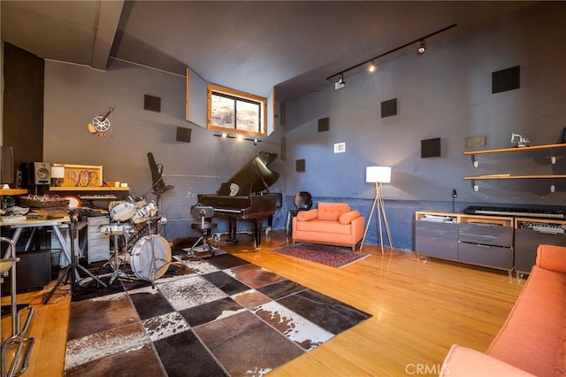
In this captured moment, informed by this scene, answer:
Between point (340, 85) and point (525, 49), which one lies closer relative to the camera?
point (525, 49)

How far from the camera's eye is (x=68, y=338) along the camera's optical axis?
1838 mm

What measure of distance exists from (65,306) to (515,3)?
6302 mm

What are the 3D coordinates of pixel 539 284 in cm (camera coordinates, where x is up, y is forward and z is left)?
(-65, 167, -174)

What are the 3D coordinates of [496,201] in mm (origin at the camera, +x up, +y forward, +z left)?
(-185, 3547, -3088)

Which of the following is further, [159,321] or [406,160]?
[406,160]

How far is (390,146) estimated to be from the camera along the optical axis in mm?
4691

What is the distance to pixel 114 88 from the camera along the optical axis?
14.4ft

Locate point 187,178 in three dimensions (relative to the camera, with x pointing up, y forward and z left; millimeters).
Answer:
(215, 5180, 2026)

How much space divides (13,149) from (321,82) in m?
5.35

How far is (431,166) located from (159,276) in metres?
4.43

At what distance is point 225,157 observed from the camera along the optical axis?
574 cm

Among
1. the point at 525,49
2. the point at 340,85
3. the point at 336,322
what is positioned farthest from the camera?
the point at 340,85

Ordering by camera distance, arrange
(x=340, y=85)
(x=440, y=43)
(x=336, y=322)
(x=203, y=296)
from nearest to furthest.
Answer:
(x=336, y=322)
(x=203, y=296)
(x=440, y=43)
(x=340, y=85)

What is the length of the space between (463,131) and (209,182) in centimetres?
484

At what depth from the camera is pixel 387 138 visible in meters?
4.72

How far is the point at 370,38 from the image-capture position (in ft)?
12.7

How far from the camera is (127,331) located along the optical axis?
6.33ft

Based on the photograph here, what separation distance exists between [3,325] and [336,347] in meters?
2.69

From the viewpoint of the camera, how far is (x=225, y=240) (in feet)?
16.7

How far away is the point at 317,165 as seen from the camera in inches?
236

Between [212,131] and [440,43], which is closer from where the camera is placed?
[440,43]

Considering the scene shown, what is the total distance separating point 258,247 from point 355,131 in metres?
3.12
